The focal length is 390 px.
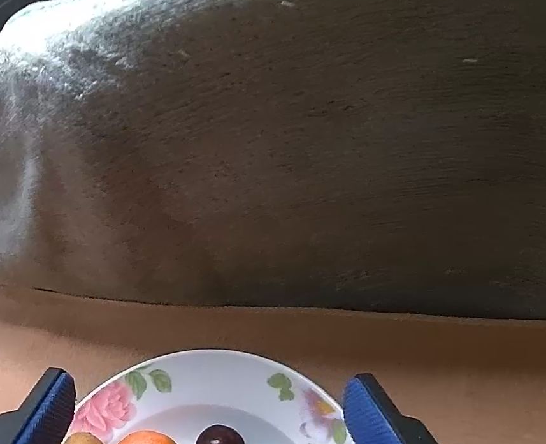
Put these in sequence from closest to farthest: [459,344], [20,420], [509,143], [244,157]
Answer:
[20,420] < [509,143] < [244,157] < [459,344]

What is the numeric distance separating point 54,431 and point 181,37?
0.408 feet

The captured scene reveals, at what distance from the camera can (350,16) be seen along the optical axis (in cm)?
10.3

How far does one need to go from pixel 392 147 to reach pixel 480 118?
0.033 meters

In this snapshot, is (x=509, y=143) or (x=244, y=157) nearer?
(x=509, y=143)

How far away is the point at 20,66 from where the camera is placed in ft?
0.451

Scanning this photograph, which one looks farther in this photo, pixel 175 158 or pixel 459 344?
pixel 459 344

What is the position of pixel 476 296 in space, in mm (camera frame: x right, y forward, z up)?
(100, 169, -32)

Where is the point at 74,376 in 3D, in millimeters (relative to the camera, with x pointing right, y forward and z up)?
(-132, 226, -103)

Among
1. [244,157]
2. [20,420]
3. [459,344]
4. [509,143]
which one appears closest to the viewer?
[20,420]

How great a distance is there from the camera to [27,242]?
0.203 m

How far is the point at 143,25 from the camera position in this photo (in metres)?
0.117

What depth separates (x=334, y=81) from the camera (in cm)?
11.8

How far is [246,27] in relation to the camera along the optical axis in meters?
0.111

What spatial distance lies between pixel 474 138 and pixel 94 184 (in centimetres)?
15.4

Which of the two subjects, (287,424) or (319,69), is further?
(287,424)

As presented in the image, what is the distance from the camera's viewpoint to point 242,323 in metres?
0.211

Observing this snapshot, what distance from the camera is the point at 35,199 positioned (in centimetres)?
17.8

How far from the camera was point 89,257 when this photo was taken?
7.89 inches

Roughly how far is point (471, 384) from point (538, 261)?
65 millimetres

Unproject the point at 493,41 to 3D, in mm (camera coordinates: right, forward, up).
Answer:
(67, 94, 54)

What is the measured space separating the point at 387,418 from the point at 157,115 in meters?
0.123
